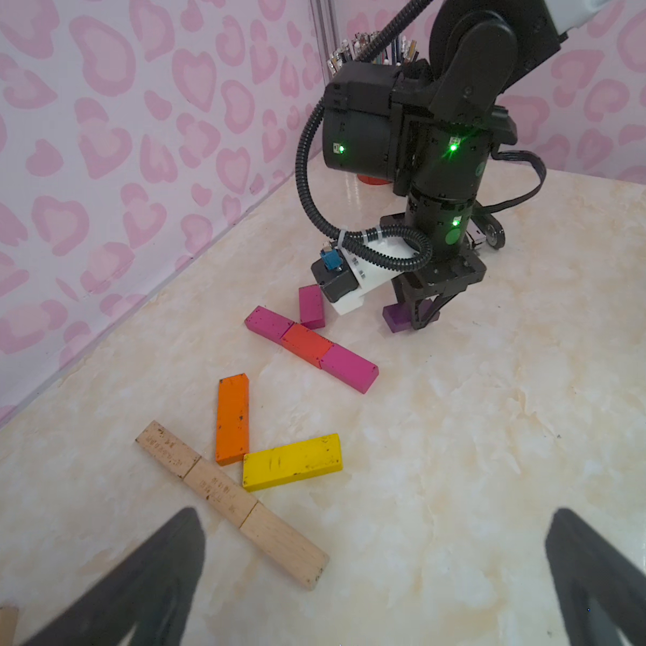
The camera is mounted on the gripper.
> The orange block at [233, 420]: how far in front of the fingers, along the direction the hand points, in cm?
~22.3 cm.
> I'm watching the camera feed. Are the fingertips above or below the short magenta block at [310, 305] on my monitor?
Below.
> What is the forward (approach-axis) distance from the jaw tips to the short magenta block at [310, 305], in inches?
~13.8 in.
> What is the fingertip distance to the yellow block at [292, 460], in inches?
~10.2 in.
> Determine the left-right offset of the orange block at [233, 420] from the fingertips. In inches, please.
5.6 in to the left.
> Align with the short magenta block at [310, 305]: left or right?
Left.
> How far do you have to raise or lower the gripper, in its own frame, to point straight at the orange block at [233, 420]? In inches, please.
6.4 in down.
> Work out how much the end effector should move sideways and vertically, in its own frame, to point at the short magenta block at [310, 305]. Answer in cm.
8.0 cm to the left, then 10.0 cm down.
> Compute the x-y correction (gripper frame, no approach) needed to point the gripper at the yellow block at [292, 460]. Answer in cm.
7.6 cm to the left, then 17.0 cm down.
